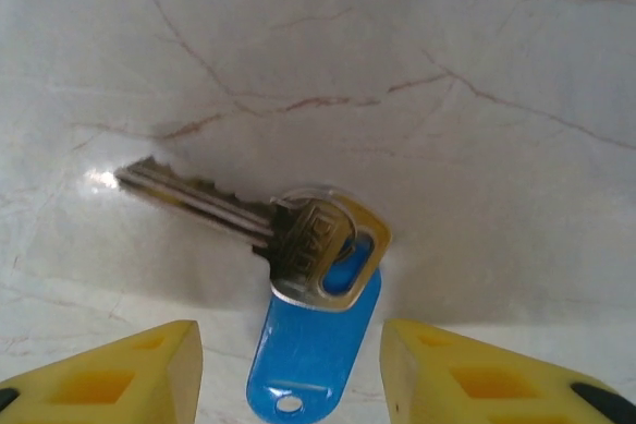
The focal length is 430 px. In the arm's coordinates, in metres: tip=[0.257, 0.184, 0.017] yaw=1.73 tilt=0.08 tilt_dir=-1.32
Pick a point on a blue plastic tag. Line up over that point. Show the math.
Blue plastic tag: at (307, 348)
Where the gripper would land: (289, 341)
Error right in the image ≈ 0.004 m
Error up in the image ≈ -0.001 m
Image right, in the arm's axes = (cos(yaw), sin(yaw)) = (cos(1.73), sin(1.73)) = (-0.159, 0.987)
Image up, in the arm's axes = (-sin(yaw), cos(yaw)) = (-0.987, -0.159)
Move = error right * image right + error up * image up = 0.004 * (-0.159, 0.987) + (-0.001) * (-0.987, -0.159) = (0.000, 0.004) m
Goal = tip + move = (0.257, 0.184) + (0.000, 0.004) = (0.257, 0.188) m
Distance to move = sqrt(0.000^2 + 0.004^2) = 0.004 m
Lined up to begin with (within 0.02 m)? 0.004 < 0.02, so yes
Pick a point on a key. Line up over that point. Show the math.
Key: at (305, 230)
Where the gripper would land: (289, 341)
Error right in the image ≈ 0.003 m
Error up in the image ≈ 0.027 m
Image right, in the arm's axes = (cos(yaw), sin(yaw)) = (cos(1.73), sin(1.73)) = (-0.159, 0.987)
Image up, in the arm's axes = (-sin(yaw), cos(yaw)) = (-0.987, -0.159)
Move = error right * image right + error up * image up = 0.003 * (-0.159, 0.987) + 0.027 * (-0.987, -0.159) = (-0.027, -0.001) m
Goal = tip + move = (0.257, 0.184) + (-0.027, -0.001) = (0.230, 0.183) m
Distance to move = sqrt((-0.027)^2 + (-0.001)^2) = 0.027 m
Lined up to begin with (within 0.02 m)? 0.027 >= 0.02, so no
